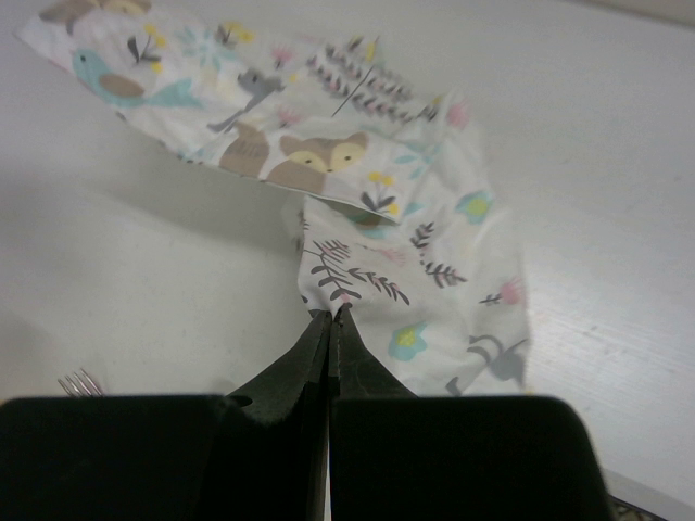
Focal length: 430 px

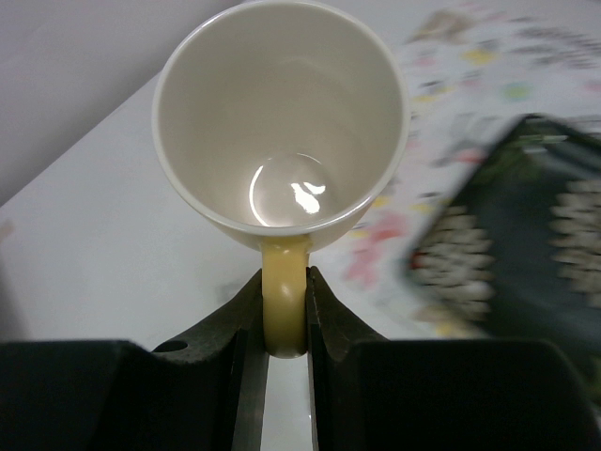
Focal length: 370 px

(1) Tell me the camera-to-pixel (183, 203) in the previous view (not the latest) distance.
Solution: 40.3 centimeters
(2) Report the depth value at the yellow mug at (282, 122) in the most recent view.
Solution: 16.9 centimeters
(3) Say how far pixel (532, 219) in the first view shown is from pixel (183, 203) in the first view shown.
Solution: 31.3 centimeters
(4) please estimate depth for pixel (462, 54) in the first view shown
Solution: 41.4 centimeters
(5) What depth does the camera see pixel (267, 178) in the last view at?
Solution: 18.4 centimeters
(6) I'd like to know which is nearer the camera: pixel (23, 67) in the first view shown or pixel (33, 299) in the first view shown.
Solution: pixel (33, 299) in the first view shown
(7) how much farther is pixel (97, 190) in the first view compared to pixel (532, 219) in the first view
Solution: 6.1 centimeters
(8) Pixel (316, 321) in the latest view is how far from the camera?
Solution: 9.0 centimeters
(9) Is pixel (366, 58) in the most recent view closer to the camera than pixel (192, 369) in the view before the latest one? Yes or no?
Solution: yes
